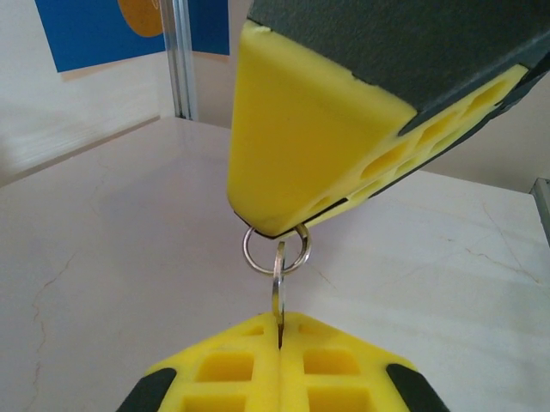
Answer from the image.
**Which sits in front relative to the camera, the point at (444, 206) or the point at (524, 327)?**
The point at (524, 327)

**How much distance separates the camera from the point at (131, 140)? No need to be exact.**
637 mm

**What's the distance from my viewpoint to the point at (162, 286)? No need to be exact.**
337 mm

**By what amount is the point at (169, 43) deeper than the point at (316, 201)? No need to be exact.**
658 mm

